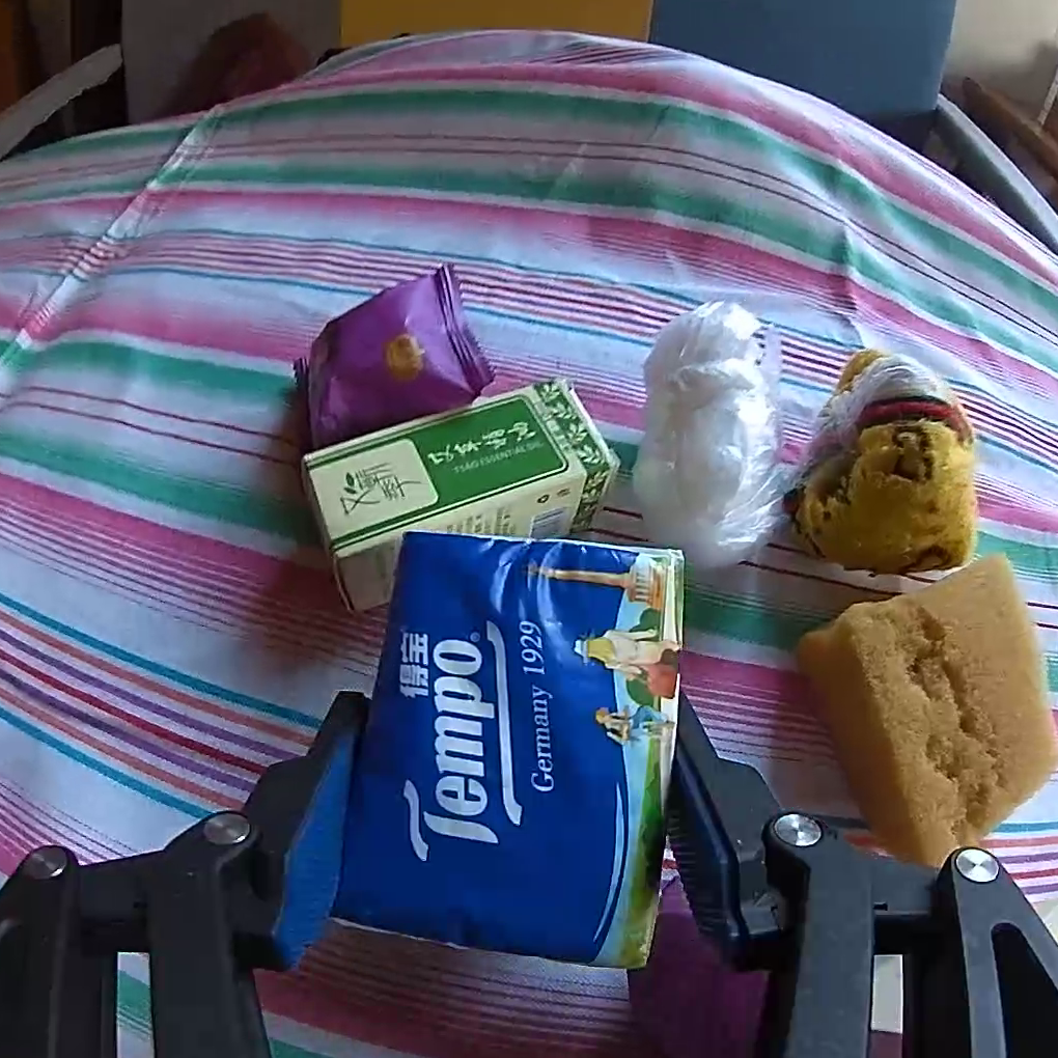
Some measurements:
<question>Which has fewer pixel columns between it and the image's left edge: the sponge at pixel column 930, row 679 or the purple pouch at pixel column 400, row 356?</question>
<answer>the purple pouch</answer>
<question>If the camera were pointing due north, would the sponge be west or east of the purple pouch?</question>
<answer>east</answer>
